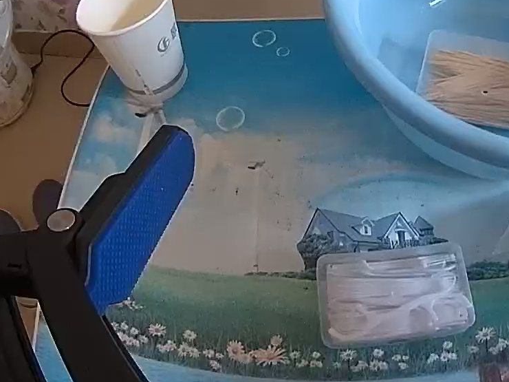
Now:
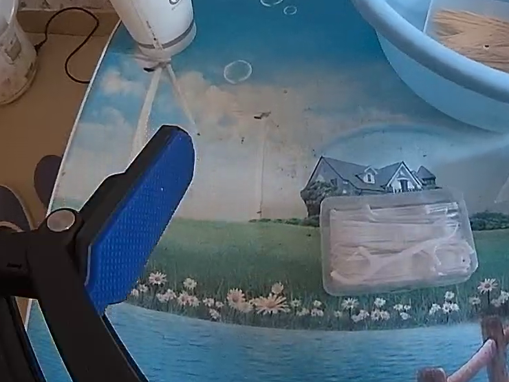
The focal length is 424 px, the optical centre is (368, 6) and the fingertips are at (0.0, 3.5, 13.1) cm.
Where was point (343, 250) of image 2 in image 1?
[341, 306]
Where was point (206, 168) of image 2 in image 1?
[201, 220]
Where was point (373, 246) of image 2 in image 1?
[371, 302]
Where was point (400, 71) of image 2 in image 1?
[395, 120]
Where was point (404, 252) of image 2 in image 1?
[401, 307]
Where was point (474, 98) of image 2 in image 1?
[471, 153]
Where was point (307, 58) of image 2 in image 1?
[300, 103]
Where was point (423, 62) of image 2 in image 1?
[411, 122]
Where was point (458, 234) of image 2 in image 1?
[456, 287]
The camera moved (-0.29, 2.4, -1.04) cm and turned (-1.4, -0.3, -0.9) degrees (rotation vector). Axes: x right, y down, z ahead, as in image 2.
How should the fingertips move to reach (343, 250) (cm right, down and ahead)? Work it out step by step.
Match in image 1: (341, 306)
Lens distortion: too large to triangulate
Estimated depth ≈ 18.7 cm
Right of the camera ≈ -1.2 cm
Down from the camera ≈ 12.2 cm
Offset = (right, down, depth) - fingertips = (-1.2, 12.2, 18.7) - (0.0, 3.5, 13.1) = (-1.2, 8.7, 5.6) cm
Would closing now pinch that exact spot? no
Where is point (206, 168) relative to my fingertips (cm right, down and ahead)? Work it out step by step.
Match in image 1: (201, 220)
Lens distortion: too large to triangulate
Estimated depth ≈ 23.8 cm
Right of the camera ≈ -10.1 cm
Down from the camera ≈ 10.1 cm
Offset = (right, down, depth) - fingertips = (-10.1, 10.1, 23.8) - (0.0, 3.5, 13.1) = (-10.1, 6.6, 10.7) cm
Would closing now pinch that exact spot? no
